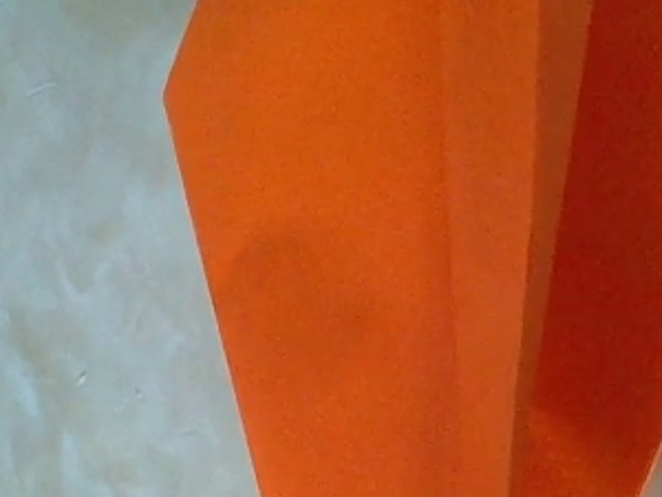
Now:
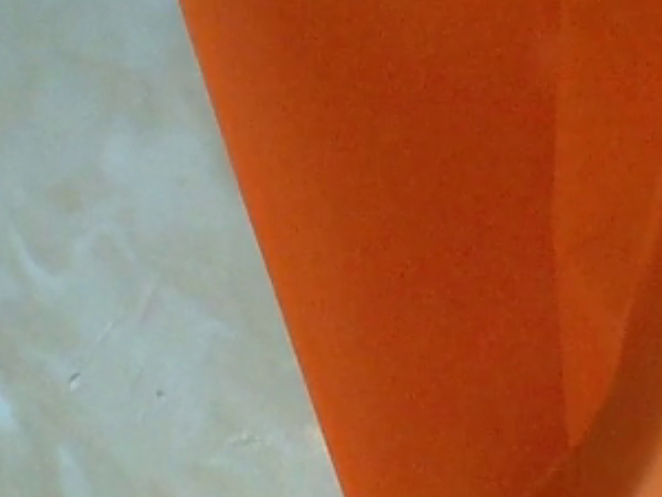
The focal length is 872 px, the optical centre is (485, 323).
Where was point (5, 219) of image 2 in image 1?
[55, 248]
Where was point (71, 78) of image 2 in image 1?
[113, 141]
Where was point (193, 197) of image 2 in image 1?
[179, 235]
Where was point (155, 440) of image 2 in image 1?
[129, 428]
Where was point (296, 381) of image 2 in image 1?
[230, 384]
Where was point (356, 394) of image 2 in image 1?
[268, 396]
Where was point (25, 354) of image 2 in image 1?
[52, 354]
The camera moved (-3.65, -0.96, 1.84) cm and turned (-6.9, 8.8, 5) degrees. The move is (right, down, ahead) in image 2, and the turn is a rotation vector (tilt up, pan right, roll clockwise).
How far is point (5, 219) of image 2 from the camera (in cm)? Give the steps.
Match in image 1: (55, 248)
Lens distortion: small
Corrected for the turn = (55, 248) rotated by (6.9, -8.8, -5) degrees = (-146, 177)
Parallax in x = -146 - 5 = -151 px
Pixels from centre = -146 - 485 = -631 px
Depth = (focal length × move right - pixels from centre × move ahead) / parallax = (872 × (-3.65) - (-631) × 1.84) / (-151) = (-3182.8 - (-1161.04)) / (-151) = -2021.76 / (-151) = 13.4 cm
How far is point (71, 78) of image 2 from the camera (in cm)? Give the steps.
Match in image 1: (113, 141)
Lens distortion: small
Corrected for the turn = (113, 141) rotated by (6.9, -8.8, -5) degrees = (-96, 51)
Parallax in x = -96 - 71 = -167 px
Pixels from centre = -96 - 485 = -581 px
Depth = (focal length × move right - pixels from centre × move ahead) / parallax = (872 × (-3.65) - (-581) × 1.84) / (-167) = (-3182.8 - (-1069.04)) / (-167) = -2113.76 / (-167) = 12.7 cm
